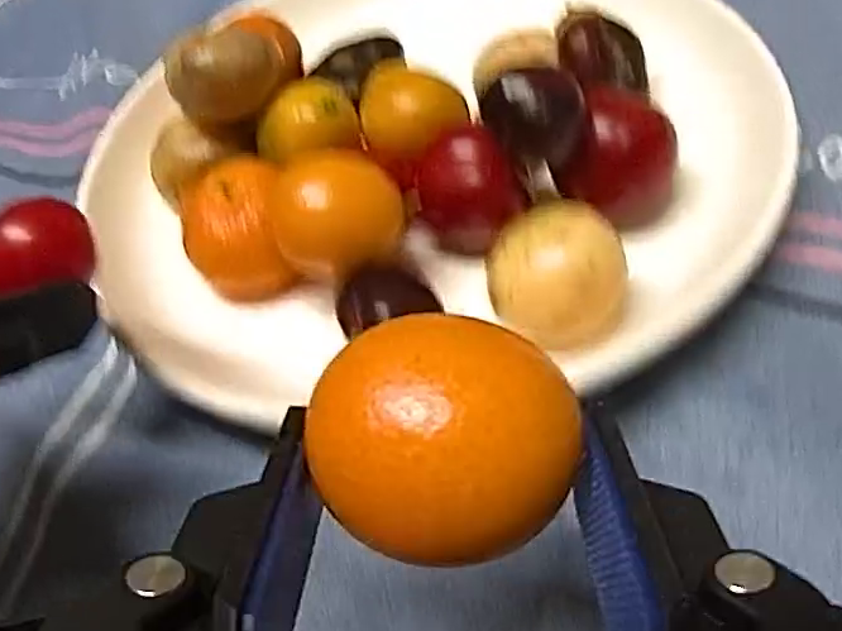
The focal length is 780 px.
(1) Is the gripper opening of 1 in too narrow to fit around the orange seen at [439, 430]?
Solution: yes
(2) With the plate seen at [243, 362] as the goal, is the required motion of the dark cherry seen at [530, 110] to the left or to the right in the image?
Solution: left
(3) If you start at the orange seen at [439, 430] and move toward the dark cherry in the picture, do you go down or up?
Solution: up
